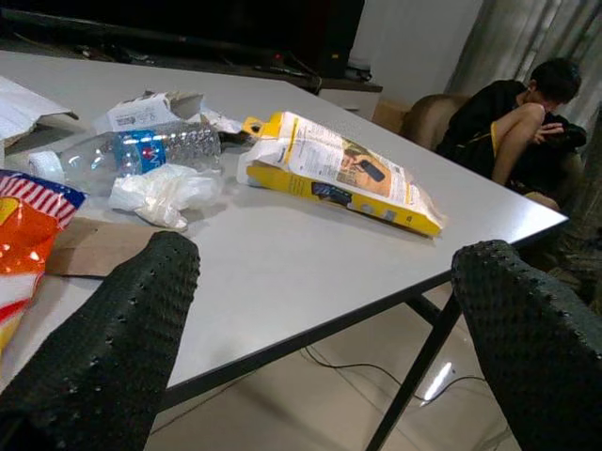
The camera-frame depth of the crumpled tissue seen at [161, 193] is twenty-nine centimetres.
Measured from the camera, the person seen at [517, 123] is one hundred forty-six centimetres away.
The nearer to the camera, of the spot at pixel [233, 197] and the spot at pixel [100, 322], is the spot at pixel [100, 322].
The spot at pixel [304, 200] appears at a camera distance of thirty-nine centimetres.
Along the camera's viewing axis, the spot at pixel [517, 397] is seven centimetres out.
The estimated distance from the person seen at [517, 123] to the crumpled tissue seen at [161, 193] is one hundred fifty-four centimetres.
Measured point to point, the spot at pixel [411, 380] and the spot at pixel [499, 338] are seventy-two centimetres apart.
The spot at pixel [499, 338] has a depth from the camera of eight centimetres.
